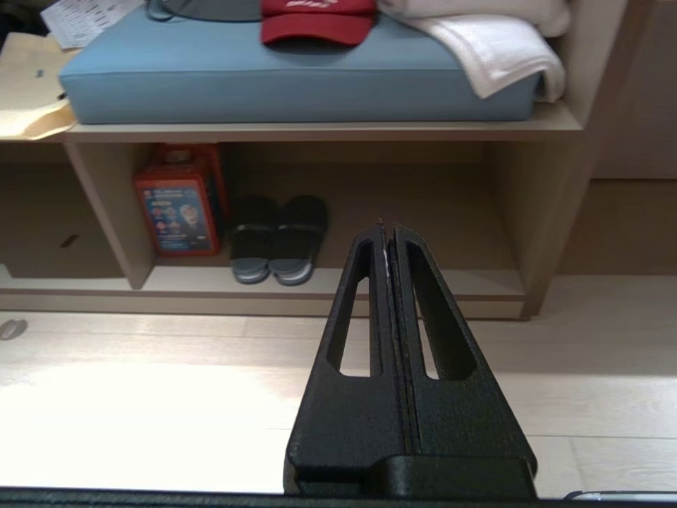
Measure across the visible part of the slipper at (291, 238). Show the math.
Real span ≈ 10.0 cm
Edge pixels: (275, 235), (320, 245)
Span in pixels = √((320 − 275)² + (245 − 235)²) = 46 px
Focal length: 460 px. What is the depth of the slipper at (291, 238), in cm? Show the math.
Distance = focal length × real span / span in pixels = 460 × 10.0 / 46 = 100.0 cm
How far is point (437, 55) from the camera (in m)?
0.661
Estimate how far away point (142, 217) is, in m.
0.934
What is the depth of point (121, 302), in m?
0.963
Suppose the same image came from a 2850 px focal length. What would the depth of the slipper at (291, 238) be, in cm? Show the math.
Distance = focal length × real span / span in pixels = 2850 × 10.0 / 46 = 619.6 cm
